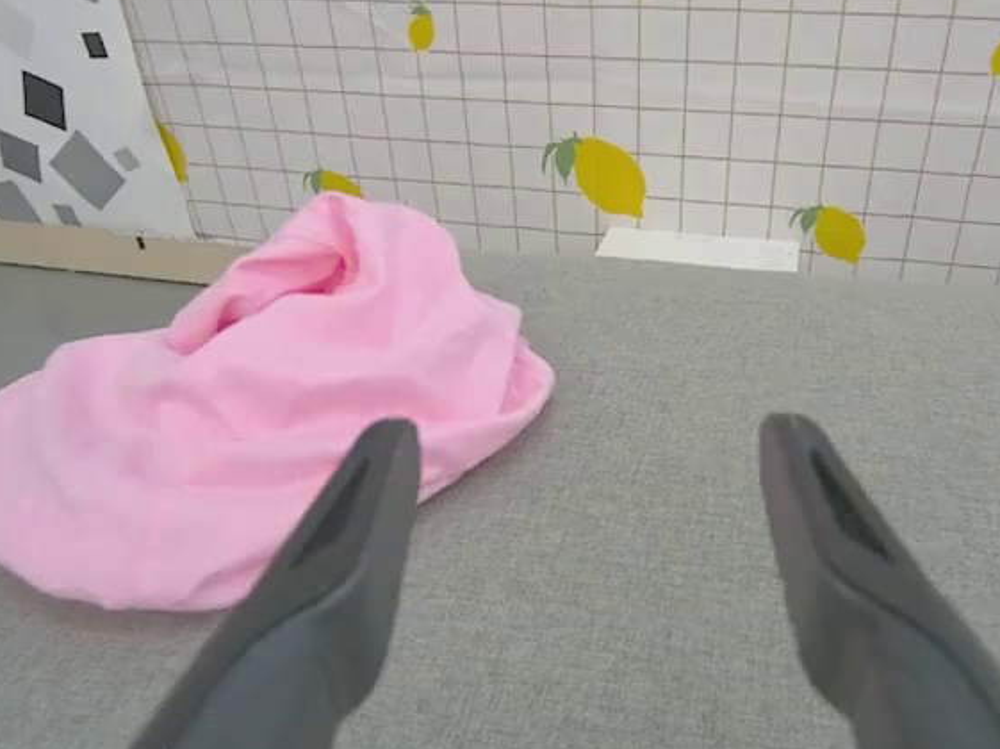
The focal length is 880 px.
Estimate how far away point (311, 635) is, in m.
0.08
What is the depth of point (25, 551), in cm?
29.1
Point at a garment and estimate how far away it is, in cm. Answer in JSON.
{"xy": [127, 473], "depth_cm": 29.8}
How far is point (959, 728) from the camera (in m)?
0.07
